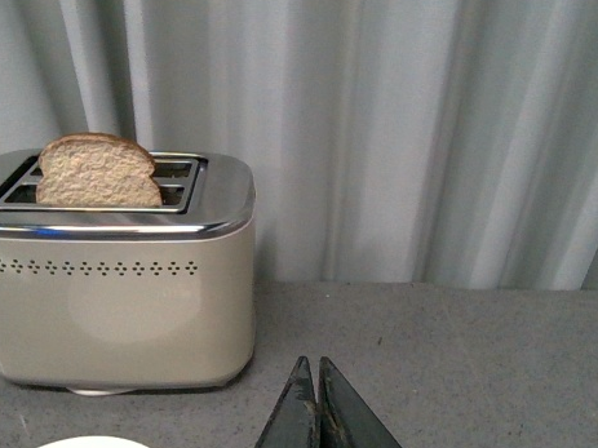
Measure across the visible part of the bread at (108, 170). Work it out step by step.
Real span ~ 9.4 cm
Endpoints: (41, 170), (153, 170)
Span in the image = 153 - 41 = 112 px
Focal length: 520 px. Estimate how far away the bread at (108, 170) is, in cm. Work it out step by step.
Depth = focal length * real span / span in the image = 520 * 9.4 / 112 = 43.6 cm
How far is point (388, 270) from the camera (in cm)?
64.9
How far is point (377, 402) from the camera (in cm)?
47.5
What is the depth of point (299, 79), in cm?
52.7
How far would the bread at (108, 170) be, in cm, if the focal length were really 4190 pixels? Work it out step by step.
Depth = focal length * real span / span in the image = 4190 * 9.4 / 112 = 351.7 cm
